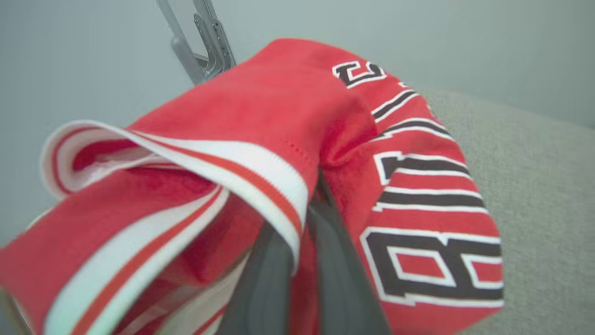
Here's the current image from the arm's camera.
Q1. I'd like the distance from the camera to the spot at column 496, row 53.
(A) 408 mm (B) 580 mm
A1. A

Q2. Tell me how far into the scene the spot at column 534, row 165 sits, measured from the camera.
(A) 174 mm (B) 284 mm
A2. A

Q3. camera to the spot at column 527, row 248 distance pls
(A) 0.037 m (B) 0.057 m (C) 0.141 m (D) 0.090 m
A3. C

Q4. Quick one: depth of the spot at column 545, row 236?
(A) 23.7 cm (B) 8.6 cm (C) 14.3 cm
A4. C

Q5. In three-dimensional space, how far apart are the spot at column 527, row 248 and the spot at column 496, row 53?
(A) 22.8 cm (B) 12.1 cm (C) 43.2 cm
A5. C

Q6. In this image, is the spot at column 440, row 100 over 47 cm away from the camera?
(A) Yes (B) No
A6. B

